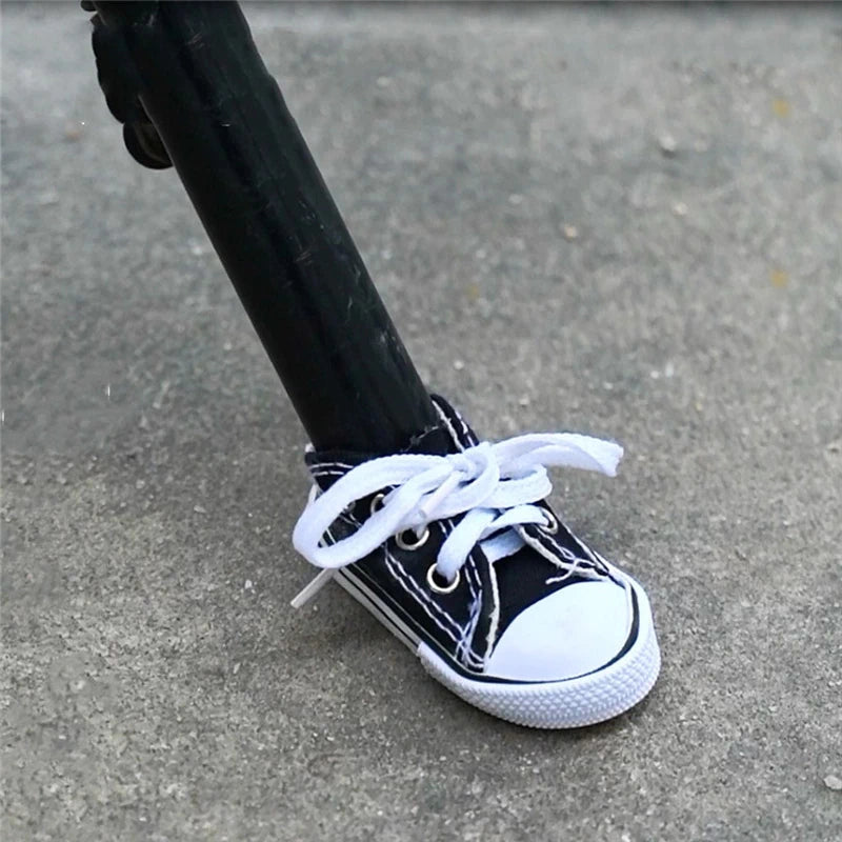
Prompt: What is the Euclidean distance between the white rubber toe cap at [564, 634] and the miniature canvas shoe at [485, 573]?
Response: 1.7 cm.

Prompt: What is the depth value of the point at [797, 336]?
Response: 42.4 cm.

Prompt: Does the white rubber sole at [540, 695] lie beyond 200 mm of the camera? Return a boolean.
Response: True

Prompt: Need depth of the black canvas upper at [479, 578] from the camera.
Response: 33.0 cm.

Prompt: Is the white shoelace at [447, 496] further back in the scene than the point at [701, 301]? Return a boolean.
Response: False

